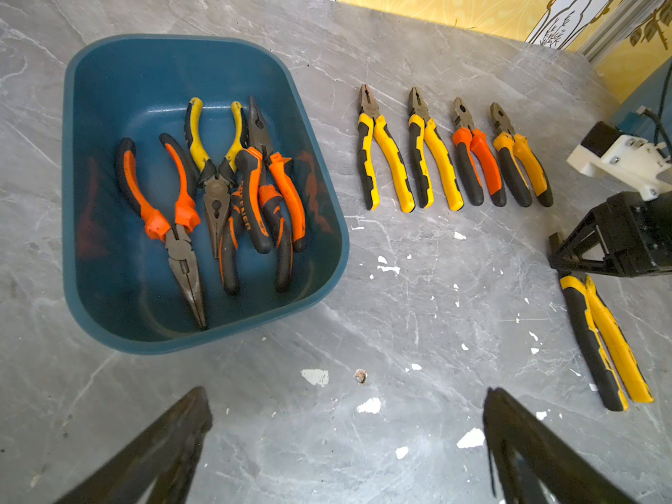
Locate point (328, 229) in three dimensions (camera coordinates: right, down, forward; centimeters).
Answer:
(-0.5, -1.7, 22.1)

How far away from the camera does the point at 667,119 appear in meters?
0.40

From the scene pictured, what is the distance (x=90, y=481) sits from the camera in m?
0.07

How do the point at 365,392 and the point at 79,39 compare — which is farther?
the point at 79,39

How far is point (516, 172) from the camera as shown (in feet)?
1.16

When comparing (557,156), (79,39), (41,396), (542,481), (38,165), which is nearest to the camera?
(542,481)

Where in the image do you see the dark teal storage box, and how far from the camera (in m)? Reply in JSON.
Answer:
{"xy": [68, 174], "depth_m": 0.172}

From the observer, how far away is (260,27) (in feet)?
1.22

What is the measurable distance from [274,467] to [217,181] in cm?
21.5

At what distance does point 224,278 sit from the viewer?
0.711ft

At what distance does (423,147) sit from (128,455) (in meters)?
0.37

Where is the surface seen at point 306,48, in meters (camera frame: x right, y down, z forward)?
(-0.040, -0.261, 0.378)

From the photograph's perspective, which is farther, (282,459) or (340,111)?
(340,111)

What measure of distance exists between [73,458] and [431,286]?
28.5 centimetres

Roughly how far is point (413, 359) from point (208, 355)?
166mm

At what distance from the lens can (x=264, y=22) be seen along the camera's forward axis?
0.38m

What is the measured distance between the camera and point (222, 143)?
0.28 m

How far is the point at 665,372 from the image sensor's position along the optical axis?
30.6cm
